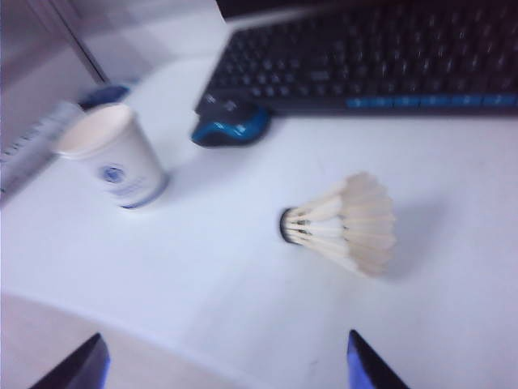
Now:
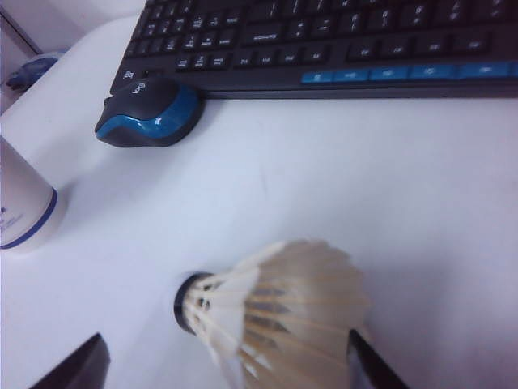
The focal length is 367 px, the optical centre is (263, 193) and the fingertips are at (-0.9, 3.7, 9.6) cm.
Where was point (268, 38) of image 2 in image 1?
[322, 78]
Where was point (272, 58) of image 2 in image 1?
[325, 91]
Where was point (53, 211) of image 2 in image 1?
[167, 187]
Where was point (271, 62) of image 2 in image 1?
[325, 94]
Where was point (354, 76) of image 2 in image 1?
[384, 104]
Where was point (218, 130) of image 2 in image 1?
[284, 137]
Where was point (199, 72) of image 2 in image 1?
[269, 99]
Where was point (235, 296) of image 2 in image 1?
[329, 213]
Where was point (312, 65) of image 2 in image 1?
[354, 95]
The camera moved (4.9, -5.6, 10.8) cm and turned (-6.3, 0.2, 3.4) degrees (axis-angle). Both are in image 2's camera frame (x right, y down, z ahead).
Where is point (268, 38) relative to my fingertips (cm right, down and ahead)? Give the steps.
In image 1: (322, 78)
Lens distortion: small
Without the rotation = (322, 78) rotated by (6.3, -0.2, -3.4) degrees = (315, 29)
Shift in x = 315 - 268 = 47 px
Pixels from centre = 315 - 263 = 52 px
Depth = (focal length * move right - pixels from centre * move ahead) / shift = (367 * 4.9 - 52 * 10.8) / 47 = (1798.3 - 561.6) / 47 = 1236.7 / 47 = 26.3 cm
Right of the camera = (x - centre x) * depth / focal length = (268 - 263) * 26.3 / 367 = 0.4 cm
Down from the camera = (y - centre y) * depth / focal length = (38 - 193) * 26.3 / 367 = -11.1 cm
Offset = (right, down, depth) - fingertips = (0.4, -11.1, 26.3) - (-0.9, 3.7, 9.6) = (1.3, -14.8, 16.7) cm
Between the fingers? no
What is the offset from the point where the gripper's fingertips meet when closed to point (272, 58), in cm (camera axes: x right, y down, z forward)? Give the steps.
In image 1: (325, 91)
Lens distortion: small
Without the rotation = (325, 91) rotated by (6.3, -0.2, -3.4) degrees = (318, 42)
Shift in x = 318 - 272 = 46 px
Pixels from centre = 318 - 263 = 55 px
Depth = (focal length * move right - pixels from centre * move ahead) / shift = (367 * 4.9 - 55 * 10.8) / 46 = (1798.3 - 594) / 46 = 1204.3 / 46 = 26.2 cm
Right of the camera = (x - centre x) * depth / focal length = (272 - 263) * 26.2 / 367 = 0.6 cm
Down from the camera = (y - centre y) * depth / focal length = (58 - 193) * 26.2 / 367 = -9.6 cm
Offset = (right, down, depth) - fingertips = (0.6, -9.6, 26.2) - (-0.9, 3.7, 9.6) = (1.5, -13.3, 16.6) cm
Between the fingers? no
